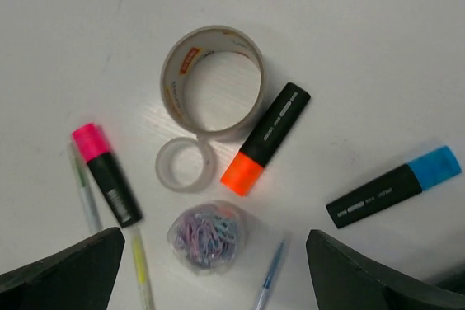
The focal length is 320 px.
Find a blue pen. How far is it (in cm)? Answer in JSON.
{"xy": [257, 309], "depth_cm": 30.5}
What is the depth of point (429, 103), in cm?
26.4
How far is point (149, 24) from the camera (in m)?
0.299
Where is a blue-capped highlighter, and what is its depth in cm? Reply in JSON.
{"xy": [434, 168], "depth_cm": 25.5}
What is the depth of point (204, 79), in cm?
29.5
